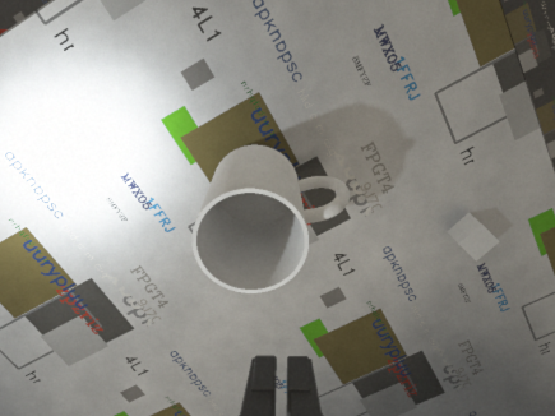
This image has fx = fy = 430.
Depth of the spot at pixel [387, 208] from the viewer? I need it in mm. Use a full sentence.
From the lens, the spot at pixel [387, 208] is about 405 mm away.

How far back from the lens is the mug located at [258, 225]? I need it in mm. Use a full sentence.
Relative to the camera, the mug located at [258, 225] sits at a depth of 404 mm.

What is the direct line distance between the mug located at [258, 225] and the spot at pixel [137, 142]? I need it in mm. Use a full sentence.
Measured in 3D, the distance from the mug located at [258, 225] to the spot at pixel [137, 142] is 130 mm.

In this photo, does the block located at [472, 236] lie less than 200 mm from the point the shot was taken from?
no

